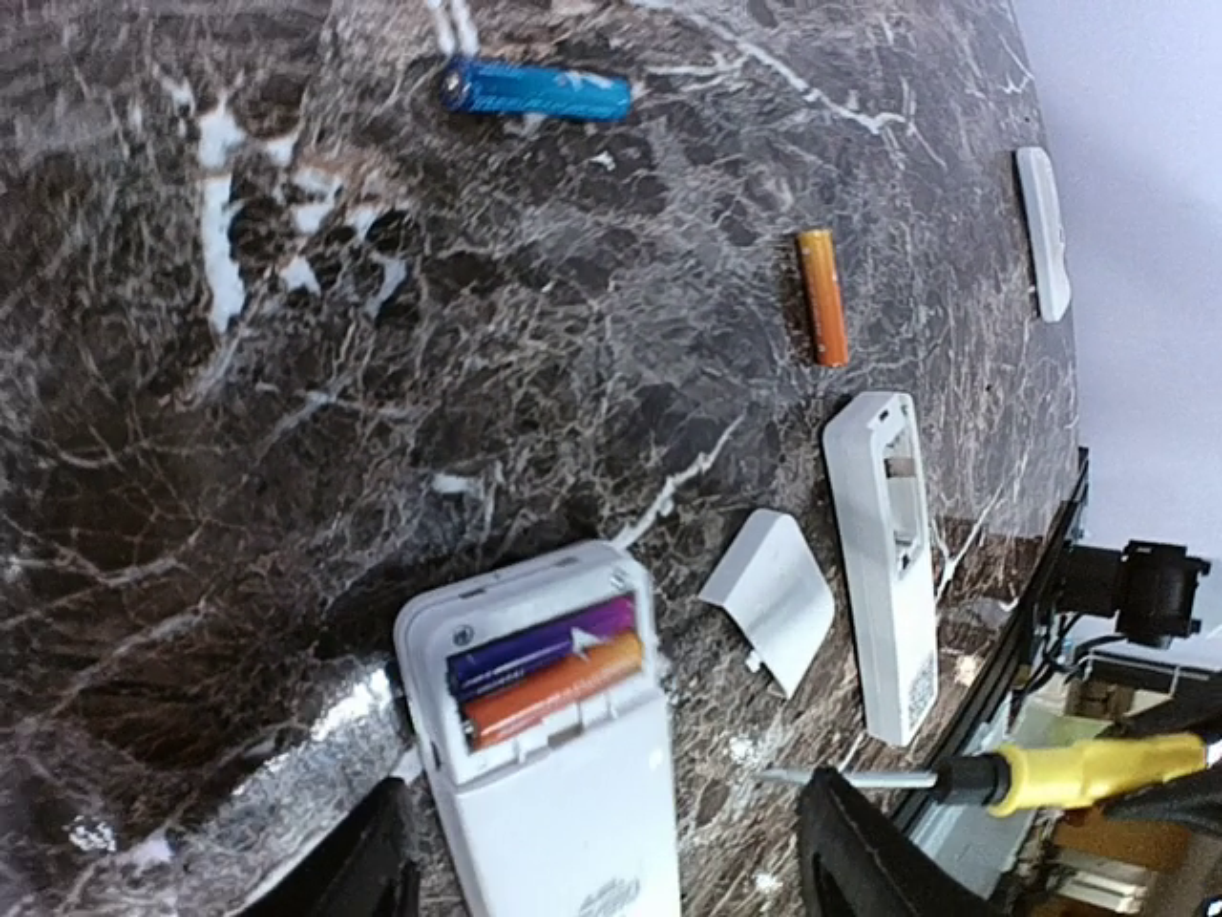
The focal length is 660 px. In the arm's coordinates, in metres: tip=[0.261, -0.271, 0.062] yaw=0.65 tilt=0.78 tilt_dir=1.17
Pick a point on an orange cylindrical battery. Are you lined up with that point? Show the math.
Orange cylindrical battery: at (503, 715)
Spot straight below the gripper: (503, 739)
Gap right in the image ≈ 0.001 m
Gap up in the image ≈ 0.006 m
Image right, in the arm's axes = (cos(yaw), sin(yaw)) = (cos(0.65), sin(0.65)) = (0.796, 0.605)
Image up, in the arm's axes = (-sin(yaw), cos(yaw)) = (-0.605, 0.796)
Move = gap right × image right + gap up × image up = 0.001 × (0.796, 0.605) + 0.006 × (-0.605, 0.796) = (-0.003, 0.005) m
Target = tip + move = (0.261, -0.271) + (-0.003, 0.005) = (0.258, -0.266) m
Length of the move = √((-0.003)² + 0.005²) = 0.006 m
Lined up (within 0.02 m)? 0.006 < 0.02, so yes
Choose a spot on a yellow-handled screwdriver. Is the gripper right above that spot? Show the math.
Yellow-handled screwdriver: at (1012, 778)
Spot straight below the gripper: (503, 739)
Gap right in the image ≈ 0.096 m
Gap up in the image ≈ -0.027 m
Image right, in the arm's axes = (cos(yaw), sin(yaw)) = (cos(0.65), sin(0.65)) = (0.796, 0.605)
Image up, in the arm's axes = (-sin(yaw), cos(yaw)) = (-0.605, 0.796)
Move = gap right × image right + gap up × image up = 0.096 × (0.796, 0.605) + (-0.027) × (-0.605, 0.796) = (0.093, 0.037) m
Target = tip + move = (0.261, -0.271) + (0.093, 0.037) = (0.354, -0.234) m
Length of the move = √(0.093² + 0.037²) = 0.100 m
Lined up (within 0.02 m)? 0.100 ≥ 0.02, so no
